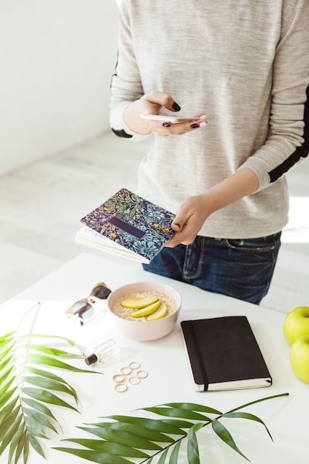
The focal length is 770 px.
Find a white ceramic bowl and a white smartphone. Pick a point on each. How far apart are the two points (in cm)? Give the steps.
White ceramic bowl: at (144, 325), depth ≈ 147.4 cm
White smartphone: at (169, 118), depth ≈ 146.0 cm
Offset in the image plane ≈ 39.7 cm
Depth offset = 147.4 − 146.0 = 1.4 cm
Distance = √(offset in the image plane² + depth offset²) = √(39.7² + 1.4²) = 39.7 cm
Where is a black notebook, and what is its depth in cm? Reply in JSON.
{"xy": [224, 354], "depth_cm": 145.5}
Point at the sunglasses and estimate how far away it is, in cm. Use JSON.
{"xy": [87, 304], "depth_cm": 159.0}
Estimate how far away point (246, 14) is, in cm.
155.8
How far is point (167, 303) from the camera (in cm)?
155.5
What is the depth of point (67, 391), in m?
1.368
